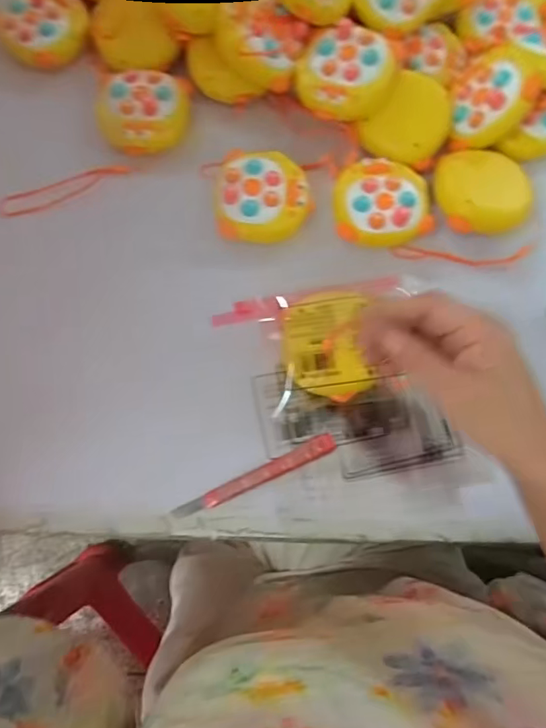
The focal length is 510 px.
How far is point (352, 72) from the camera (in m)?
0.442
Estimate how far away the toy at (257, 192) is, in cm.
46.0
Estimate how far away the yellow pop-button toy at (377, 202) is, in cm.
45.8
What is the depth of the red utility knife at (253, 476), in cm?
40.2
